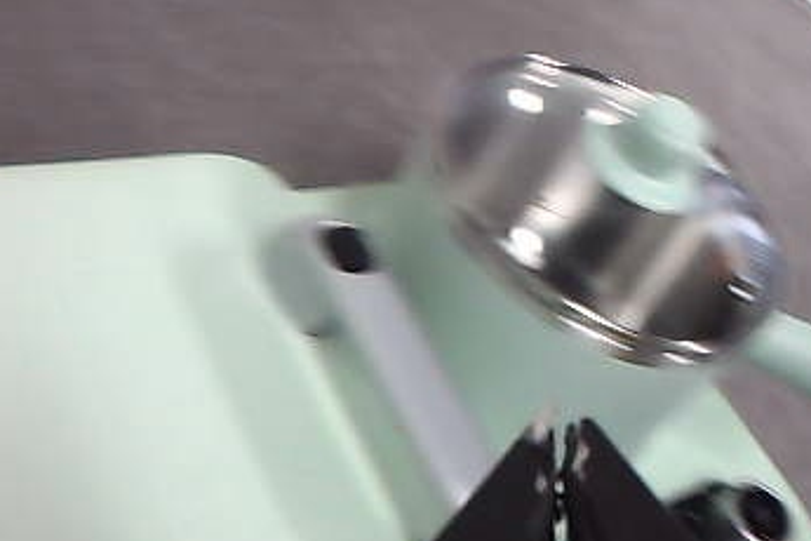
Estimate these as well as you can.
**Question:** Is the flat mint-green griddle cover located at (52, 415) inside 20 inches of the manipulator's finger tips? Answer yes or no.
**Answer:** yes

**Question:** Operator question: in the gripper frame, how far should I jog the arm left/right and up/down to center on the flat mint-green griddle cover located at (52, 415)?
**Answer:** 5.8 inches left, then 3.7 inches down

